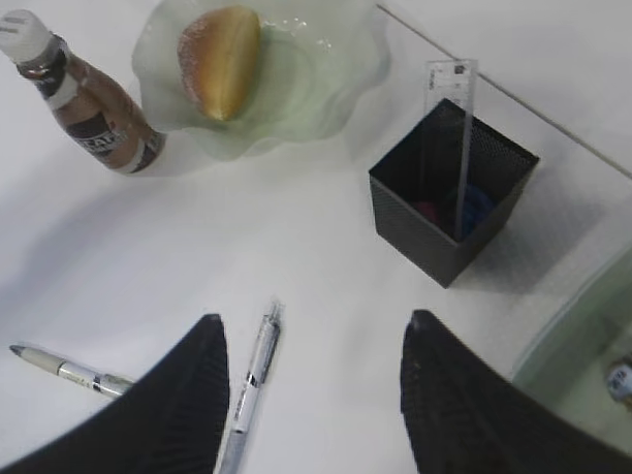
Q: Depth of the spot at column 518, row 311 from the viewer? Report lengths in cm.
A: 37.1 centimetres
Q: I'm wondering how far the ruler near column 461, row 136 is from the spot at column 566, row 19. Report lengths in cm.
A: 21.0 centimetres
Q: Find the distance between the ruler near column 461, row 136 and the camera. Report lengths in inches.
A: 13.1 inches
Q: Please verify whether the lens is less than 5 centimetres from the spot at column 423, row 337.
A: No
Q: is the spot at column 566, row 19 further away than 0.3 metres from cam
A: Yes
